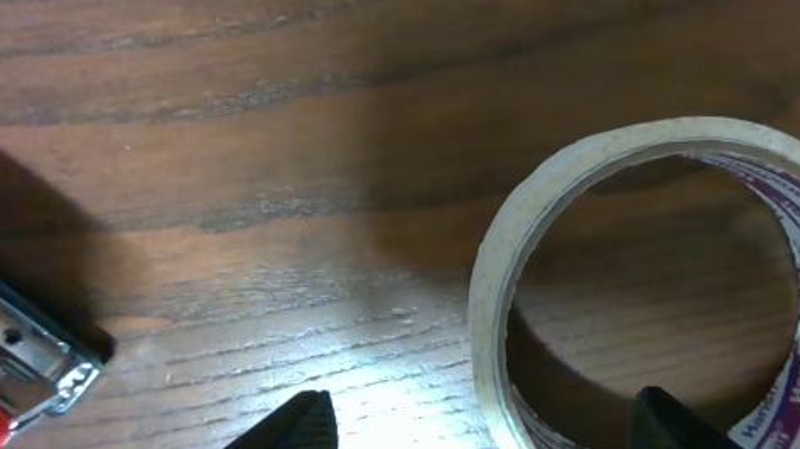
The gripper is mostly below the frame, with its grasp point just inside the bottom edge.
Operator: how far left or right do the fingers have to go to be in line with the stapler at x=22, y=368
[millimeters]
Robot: Left 102 mm.
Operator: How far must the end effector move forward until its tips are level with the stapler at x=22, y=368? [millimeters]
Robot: 24 mm.
